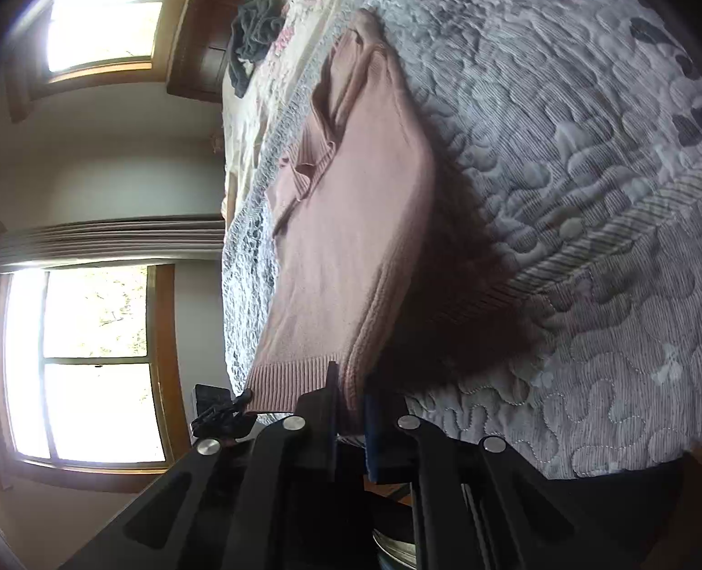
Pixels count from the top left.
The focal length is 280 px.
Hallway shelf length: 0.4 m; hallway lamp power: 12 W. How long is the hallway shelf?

The hallway shelf is 0.4 m long.

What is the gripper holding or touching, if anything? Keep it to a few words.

the ribbed hem of a pink knit garment

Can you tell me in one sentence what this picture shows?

A wide-angle, sideways view of a black gripper at the edge of a pink knit garment spread on a quilted bed, with bright windows in the room beyond.

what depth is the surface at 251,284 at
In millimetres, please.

about 793 millimetres

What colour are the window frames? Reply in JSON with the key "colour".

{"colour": "brown"}

